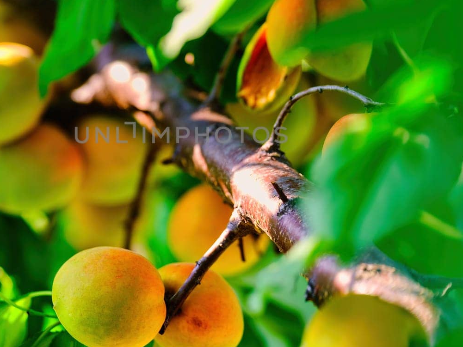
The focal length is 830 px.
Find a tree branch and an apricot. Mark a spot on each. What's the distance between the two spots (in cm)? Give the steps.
Tree branch: at (300, 95), depth ~ 31.8 cm
Apricot: at (110, 299), depth ~ 31.4 cm
Gap across the image ~ 10.6 cm
Depth gap = 31.8 - 31.4 = 0.4 cm
Total distance = sqrt(gap across the image**2 + depth gap**2) = sqrt(10.6**2 + 0.4**2) = 10.6 cm
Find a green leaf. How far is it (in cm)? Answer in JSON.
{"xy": [77, 30], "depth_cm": 44.3}
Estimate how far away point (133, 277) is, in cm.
32.0
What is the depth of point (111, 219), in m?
0.61
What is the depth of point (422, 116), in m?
0.23
